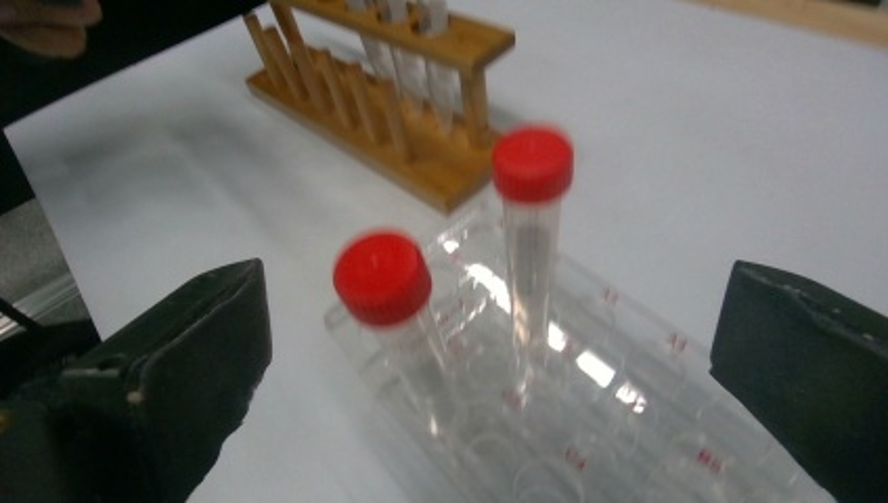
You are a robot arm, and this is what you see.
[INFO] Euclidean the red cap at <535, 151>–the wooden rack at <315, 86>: 25cm
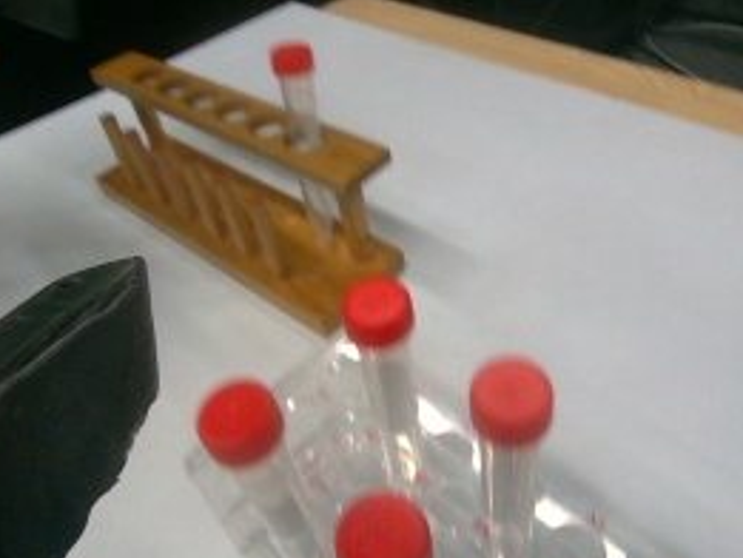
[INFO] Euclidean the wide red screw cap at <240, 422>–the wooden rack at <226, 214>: 21cm
